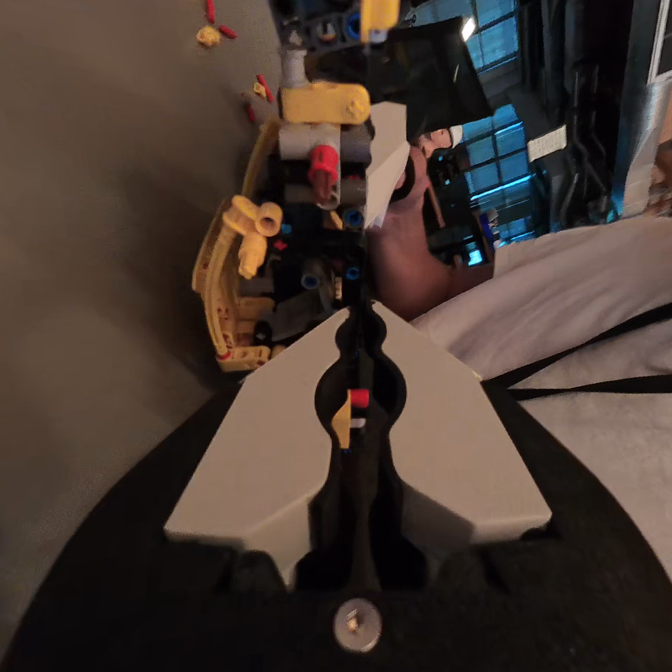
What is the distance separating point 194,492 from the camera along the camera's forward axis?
0.072 meters

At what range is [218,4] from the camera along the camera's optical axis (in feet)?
1.167

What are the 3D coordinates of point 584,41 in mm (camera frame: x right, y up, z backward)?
(2935, 3435, -4579)

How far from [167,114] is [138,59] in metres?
0.028

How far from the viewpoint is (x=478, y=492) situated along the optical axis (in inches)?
2.67

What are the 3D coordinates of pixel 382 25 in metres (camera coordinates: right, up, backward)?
(0.013, 0.084, -0.111)

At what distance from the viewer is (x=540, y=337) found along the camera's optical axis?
39.9cm

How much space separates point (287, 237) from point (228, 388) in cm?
7.2

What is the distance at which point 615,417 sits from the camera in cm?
32.9

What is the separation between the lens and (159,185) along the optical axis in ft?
0.726

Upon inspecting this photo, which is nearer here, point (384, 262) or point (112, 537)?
point (112, 537)

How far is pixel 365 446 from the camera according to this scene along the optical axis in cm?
32.4

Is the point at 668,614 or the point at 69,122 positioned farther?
the point at 69,122

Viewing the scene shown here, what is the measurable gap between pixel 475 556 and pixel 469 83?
1.466m

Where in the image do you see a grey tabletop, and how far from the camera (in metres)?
(42, 227), 0.156 metres

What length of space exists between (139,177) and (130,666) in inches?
8.29

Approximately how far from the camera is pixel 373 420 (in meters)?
0.357

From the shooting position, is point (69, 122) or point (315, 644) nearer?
point (315, 644)
